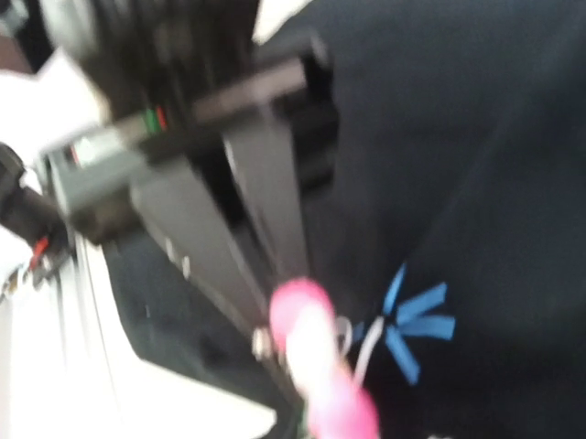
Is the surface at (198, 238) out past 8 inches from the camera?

No

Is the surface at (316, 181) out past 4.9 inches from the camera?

Yes

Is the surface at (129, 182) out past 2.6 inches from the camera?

Yes

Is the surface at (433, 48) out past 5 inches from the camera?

Yes

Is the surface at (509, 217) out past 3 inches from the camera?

Yes

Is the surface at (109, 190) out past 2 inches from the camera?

Yes

